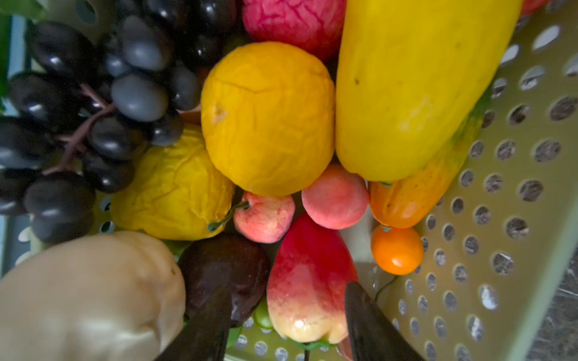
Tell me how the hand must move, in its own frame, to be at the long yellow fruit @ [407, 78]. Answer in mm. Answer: 38 mm right / 85 mm up / 8 mm forward.
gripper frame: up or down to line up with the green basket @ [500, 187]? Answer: Up.
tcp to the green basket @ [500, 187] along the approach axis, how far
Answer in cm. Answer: 1.9 cm.
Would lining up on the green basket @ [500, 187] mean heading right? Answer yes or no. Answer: Yes.
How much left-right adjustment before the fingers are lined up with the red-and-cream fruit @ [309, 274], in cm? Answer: 1.2 cm right.
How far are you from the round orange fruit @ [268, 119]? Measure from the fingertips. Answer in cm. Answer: 7.4 cm.
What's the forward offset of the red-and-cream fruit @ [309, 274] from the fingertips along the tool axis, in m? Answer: 0.015 m.
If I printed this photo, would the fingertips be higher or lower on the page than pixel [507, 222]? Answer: Lower.
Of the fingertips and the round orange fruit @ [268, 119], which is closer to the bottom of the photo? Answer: The fingertips.
